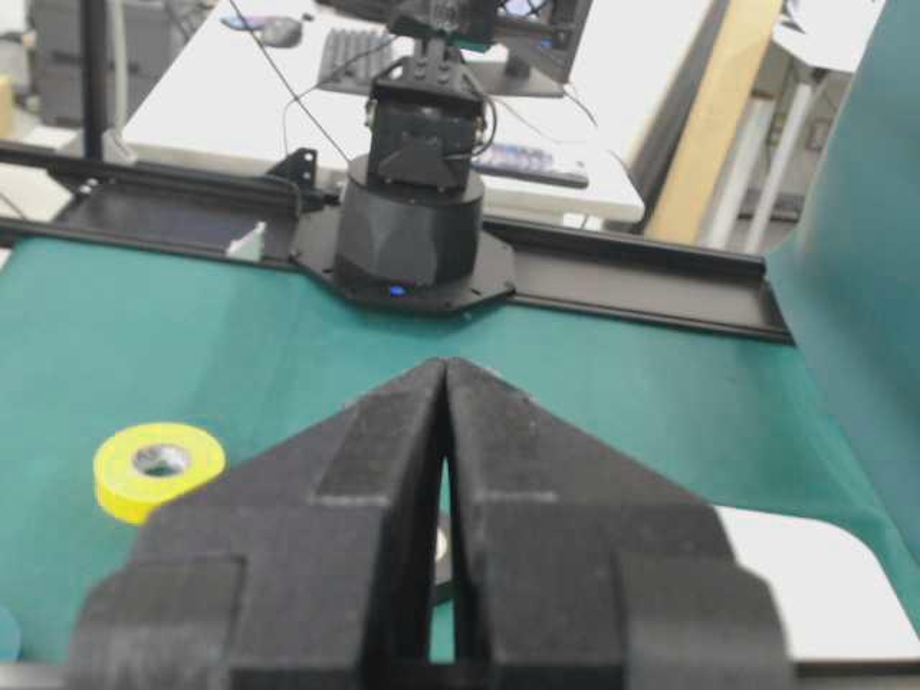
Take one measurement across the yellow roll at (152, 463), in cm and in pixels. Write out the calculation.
Real span ≈ 7.5 cm
Opposite edges: (97, 498), (204, 431)
Span in pixels = √((204 - 97)² + (498 - 431)²) = 126 px
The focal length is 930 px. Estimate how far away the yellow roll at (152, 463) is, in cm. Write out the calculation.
Depth = focal length · real span / span in pixels = 930 · 7.5 / 126 = 55.4 cm
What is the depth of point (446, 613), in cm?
50.0
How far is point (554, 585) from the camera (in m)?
0.079
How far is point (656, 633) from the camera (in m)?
0.078
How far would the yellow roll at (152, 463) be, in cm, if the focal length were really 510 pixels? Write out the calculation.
Depth = focal length · real span / span in pixels = 510 · 7.5 / 126 = 30.4 cm
